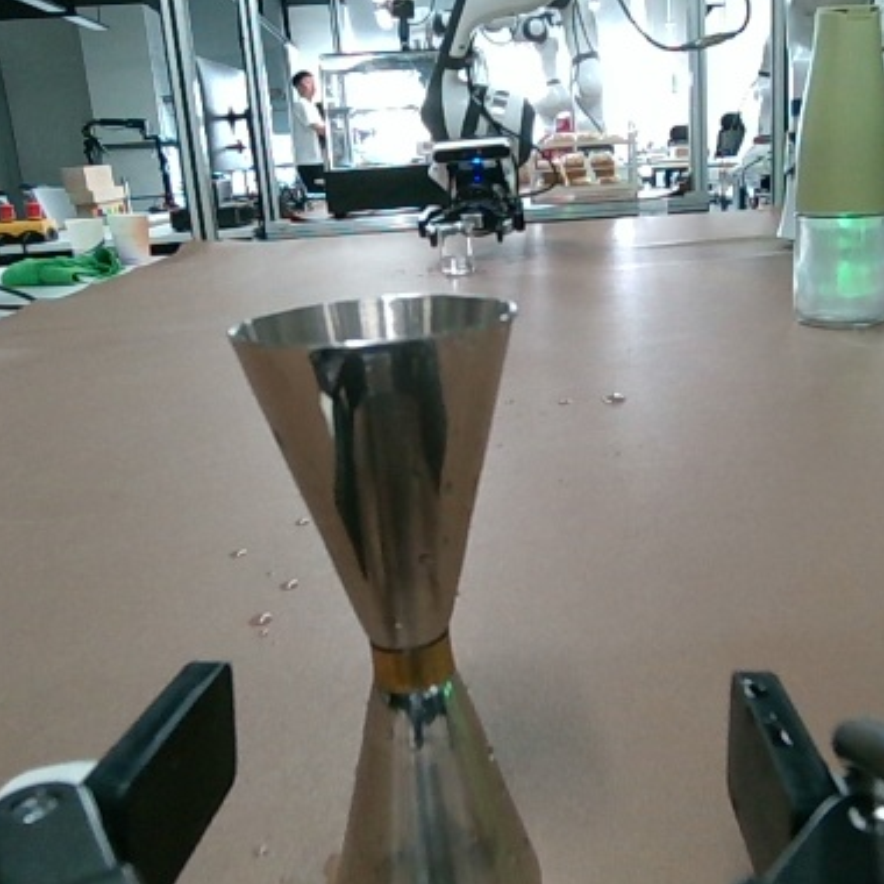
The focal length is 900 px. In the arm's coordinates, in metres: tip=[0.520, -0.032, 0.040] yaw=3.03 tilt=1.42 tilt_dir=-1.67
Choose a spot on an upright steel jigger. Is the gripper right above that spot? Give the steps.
Upright steel jigger: pixel (396, 603)
Going straight down, the gripper lands at: (480, 717)
Gap right in the image: about -0.012 m
Gap up in the image: about -0.002 m
Image right, in the arm's axes = (cos(yaw), sin(yaw)) = (cos(3.03), sin(3.03)) = (-0.994, 0.111)
Image up, in the arm's axes = (-sin(yaw), cos(yaw)) = (-0.111, -0.994)
Move = gap right * image right + gap up * image up = -0.012 * (-0.994, 0.111) + (-0.002) * (-0.111, -0.994) = (0.012, 0.001) m
Target = tip + move = (0.520, -0.032) + (0.012, 0.001) = (0.532, -0.031) m
Distance to move = sqrt(0.012^2 + 0.001^2) = 0.012 m
Lined up (within 0.02 m)? 0.012 < 0.02, so yes
